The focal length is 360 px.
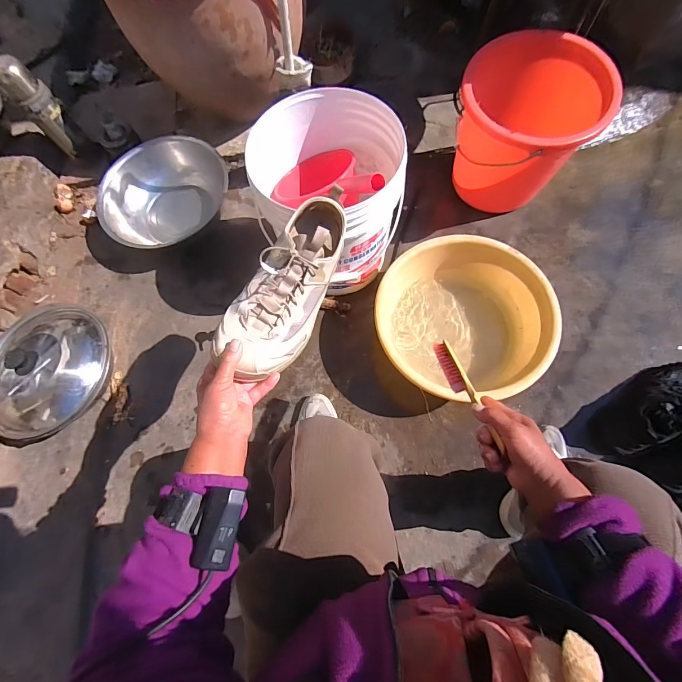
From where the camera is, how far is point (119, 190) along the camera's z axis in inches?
43.95

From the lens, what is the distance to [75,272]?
112.2 centimetres

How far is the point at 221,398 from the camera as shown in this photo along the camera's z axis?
0.407m

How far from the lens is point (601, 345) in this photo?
96.2 cm

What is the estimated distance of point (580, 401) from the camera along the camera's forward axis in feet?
2.984

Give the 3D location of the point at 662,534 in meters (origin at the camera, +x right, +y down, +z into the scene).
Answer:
(0.336, 0.203, 0.380)

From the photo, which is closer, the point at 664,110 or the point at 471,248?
the point at 471,248

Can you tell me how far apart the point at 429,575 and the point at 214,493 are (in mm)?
257

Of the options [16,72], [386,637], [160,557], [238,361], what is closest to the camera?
[386,637]

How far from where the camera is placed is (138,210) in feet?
3.809

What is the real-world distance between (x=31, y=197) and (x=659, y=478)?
1855 millimetres

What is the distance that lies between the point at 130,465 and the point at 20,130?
3.860ft

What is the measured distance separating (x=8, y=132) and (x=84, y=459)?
111.0cm

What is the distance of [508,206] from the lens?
109.2cm

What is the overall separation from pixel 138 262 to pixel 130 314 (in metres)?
0.168

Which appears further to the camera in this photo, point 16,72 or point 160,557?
point 16,72

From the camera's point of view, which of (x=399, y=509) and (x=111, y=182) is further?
(x=111, y=182)

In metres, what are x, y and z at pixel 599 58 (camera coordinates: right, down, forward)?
(0.596, -0.653, 0.837)

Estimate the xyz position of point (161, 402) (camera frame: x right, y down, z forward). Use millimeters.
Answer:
(-497, 172, 974)

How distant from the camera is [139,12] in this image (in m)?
0.828

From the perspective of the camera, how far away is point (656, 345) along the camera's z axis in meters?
0.936

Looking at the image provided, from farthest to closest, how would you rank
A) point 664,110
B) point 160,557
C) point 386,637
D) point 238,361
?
point 664,110, point 238,361, point 160,557, point 386,637

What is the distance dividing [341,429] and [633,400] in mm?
747
